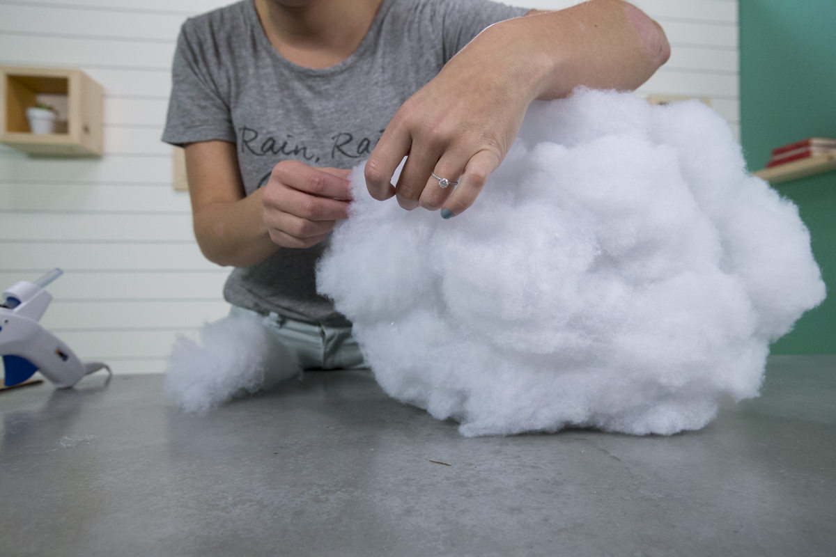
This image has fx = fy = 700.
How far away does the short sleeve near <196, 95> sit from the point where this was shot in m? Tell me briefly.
Maybe 0.906 metres.
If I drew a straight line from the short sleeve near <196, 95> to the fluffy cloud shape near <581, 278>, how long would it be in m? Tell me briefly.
Best guess: 0.580 metres.
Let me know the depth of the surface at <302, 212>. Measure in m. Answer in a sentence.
It's about 0.625 metres away.
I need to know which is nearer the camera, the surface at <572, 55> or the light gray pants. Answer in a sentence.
Pretty sure it's the surface at <572, 55>.
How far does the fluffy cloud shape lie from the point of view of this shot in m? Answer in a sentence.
Its depth is about 0.595 metres.
